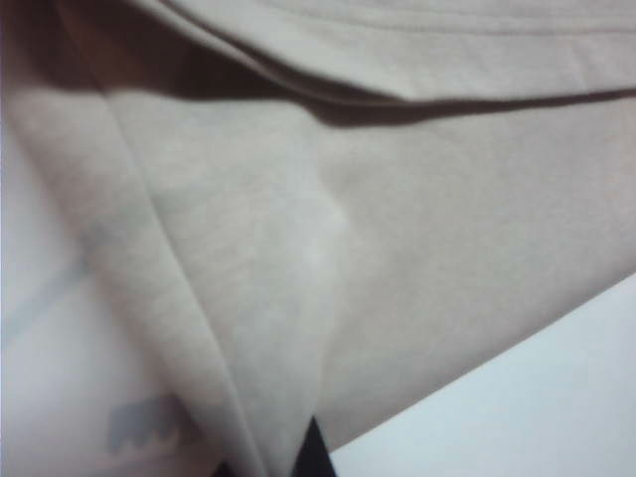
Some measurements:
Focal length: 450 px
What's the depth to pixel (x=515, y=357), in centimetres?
14.2 cm

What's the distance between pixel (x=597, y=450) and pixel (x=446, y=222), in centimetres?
9.4 cm

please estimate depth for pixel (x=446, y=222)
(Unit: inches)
5.6 in

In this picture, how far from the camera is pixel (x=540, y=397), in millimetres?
144 mm

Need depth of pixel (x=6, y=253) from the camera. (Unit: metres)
0.090 m

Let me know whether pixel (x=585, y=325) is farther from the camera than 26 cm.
no

